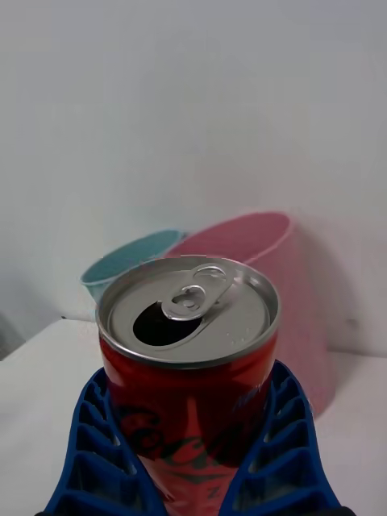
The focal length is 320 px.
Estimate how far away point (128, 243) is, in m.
0.544
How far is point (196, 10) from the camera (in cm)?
32.5
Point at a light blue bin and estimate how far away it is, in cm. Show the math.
Location: (105, 271)
Edges: (87, 289), (170, 229)
Size in the image = sqrt((170 - 87)**2 + (289 - 229)**2) = 102 px
Physical size ~ 15.8 cm
Depth = focal length * physical size / size in the image = 320 * 15.8 / 102 = 49.6 cm
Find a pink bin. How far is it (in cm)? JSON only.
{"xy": [258, 234], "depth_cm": 39.8}
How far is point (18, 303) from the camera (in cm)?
111.7
